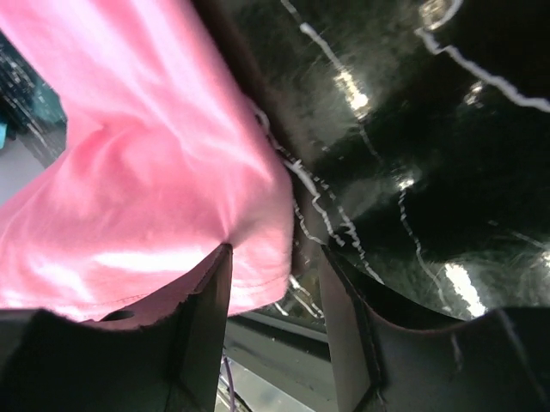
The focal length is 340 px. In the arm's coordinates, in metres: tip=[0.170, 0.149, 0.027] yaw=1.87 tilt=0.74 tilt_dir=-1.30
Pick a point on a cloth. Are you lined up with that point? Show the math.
Cloth: at (168, 172)
Spot straight below the gripper: (287, 241)
Offset right in the picture ≈ -0.061 m
Offset up in the picture ≈ 0.017 m
Picture right, in the arm's axes = (cos(yaw), sin(yaw)) = (cos(1.87), sin(1.87)) = (-0.295, 0.956)
Picture up, in the arm's axes = (-sin(yaw), cos(yaw)) = (-0.956, -0.295)
Move = offset right × picture right + offset up × picture up = -0.061 × (-0.295, 0.956) + 0.017 × (-0.956, -0.295) = (0.002, -0.063) m
Goal = tip + move = (0.170, 0.149) + (0.002, -0.063) = (0.172, 0.086) m
Length of the move = √(0.002² + (-0.063)²) = 0.063 m
Lined up (within 0.02 m)? 0.063 ≥ 0.02, so no
